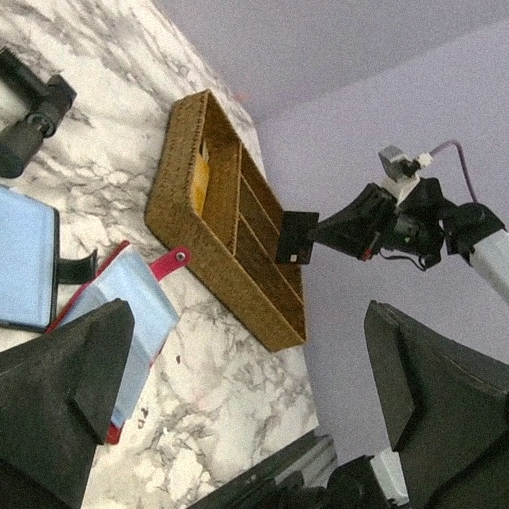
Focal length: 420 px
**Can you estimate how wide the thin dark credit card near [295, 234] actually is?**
4.8 centimetres

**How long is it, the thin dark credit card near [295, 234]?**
7.6 centimetres

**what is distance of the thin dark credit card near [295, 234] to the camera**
59.7 centimetres

